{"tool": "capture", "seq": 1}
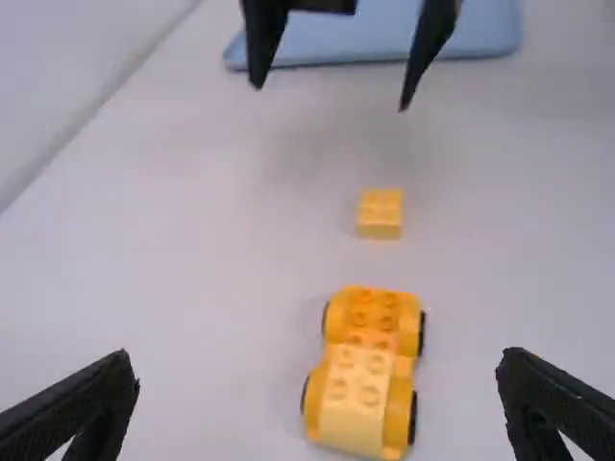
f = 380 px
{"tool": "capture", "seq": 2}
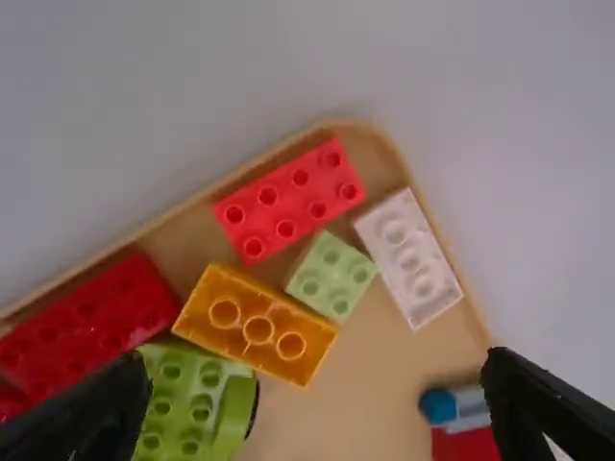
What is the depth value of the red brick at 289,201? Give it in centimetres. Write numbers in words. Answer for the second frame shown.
Seventeen centimetres.
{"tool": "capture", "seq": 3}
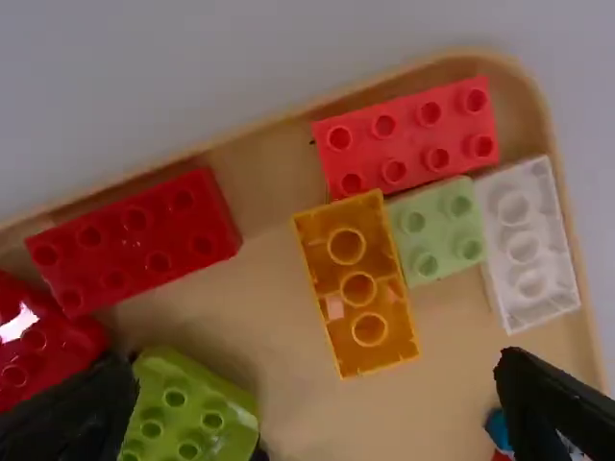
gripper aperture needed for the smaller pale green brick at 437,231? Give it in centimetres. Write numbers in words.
Three centimetres.
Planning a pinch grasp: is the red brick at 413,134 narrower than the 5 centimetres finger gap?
Yes.
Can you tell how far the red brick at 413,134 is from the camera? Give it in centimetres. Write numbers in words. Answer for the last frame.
Thirteen centimetres.
